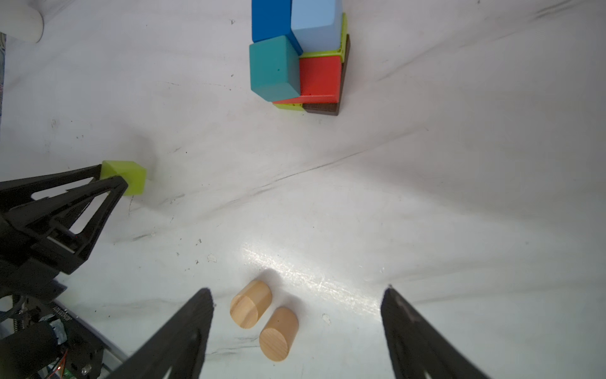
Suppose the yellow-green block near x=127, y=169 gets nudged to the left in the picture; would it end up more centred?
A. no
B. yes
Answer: A
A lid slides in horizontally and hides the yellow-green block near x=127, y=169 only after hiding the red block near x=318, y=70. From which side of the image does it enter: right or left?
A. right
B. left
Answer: A
